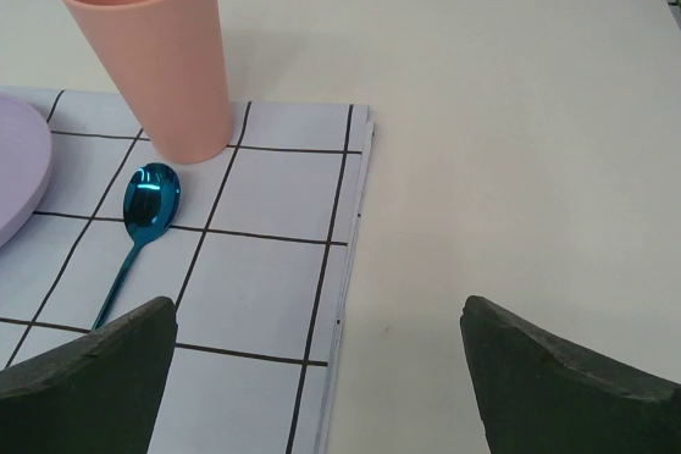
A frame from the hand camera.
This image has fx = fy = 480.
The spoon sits 19.8 cm from the gripper's fingertips.
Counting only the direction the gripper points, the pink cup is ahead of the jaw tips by 17.3 cm.
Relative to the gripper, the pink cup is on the left.
